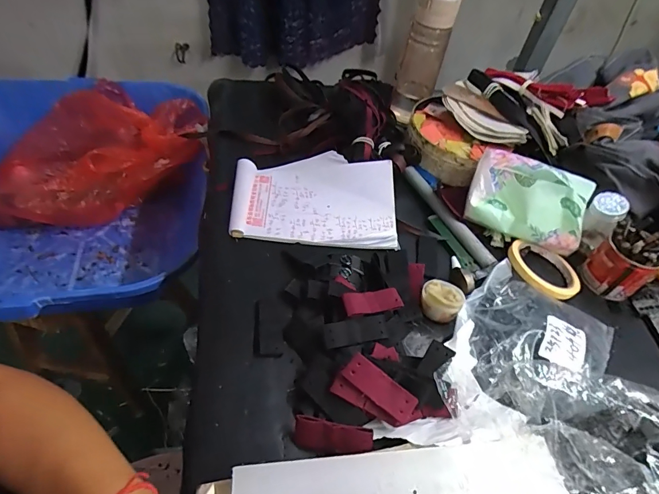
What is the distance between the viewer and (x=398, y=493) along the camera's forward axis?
29.9 centimetres

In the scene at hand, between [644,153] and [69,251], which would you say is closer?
[644,153]

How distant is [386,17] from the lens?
4.377 feet

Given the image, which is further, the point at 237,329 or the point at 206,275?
the point at 206,275

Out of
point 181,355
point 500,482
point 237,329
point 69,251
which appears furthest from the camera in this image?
point 181,355

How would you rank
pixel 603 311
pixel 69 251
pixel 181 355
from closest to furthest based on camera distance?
1. pixel 603 311
2. pixel 69 251
3. pixel 181 355

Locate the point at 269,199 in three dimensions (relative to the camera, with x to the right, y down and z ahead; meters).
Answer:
(-0.083, -0.065, 0.547)

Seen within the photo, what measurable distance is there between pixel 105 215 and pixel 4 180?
0.718ft

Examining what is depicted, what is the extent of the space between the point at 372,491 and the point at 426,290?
0.217m

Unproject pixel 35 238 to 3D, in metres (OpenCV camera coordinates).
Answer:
(-0.600, -0.017, 0.807)

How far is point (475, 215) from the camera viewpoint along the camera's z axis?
53.2 cm

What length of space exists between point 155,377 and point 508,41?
1.700 m

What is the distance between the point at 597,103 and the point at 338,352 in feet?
1.699

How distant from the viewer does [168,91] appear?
3.143 ft

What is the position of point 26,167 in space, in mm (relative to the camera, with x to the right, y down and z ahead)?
(-635, -166, 828)

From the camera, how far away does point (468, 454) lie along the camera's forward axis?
12.76 inches

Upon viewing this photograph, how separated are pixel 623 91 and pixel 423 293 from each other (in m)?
0.452

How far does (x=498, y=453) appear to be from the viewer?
1.072 feet

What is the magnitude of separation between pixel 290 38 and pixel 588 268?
117.4cm

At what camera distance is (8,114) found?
34.83 inches

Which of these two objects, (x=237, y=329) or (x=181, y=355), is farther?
(x=181, y=355)

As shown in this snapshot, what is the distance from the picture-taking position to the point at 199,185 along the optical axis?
0.830 meters

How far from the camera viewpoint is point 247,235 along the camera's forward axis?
507mm
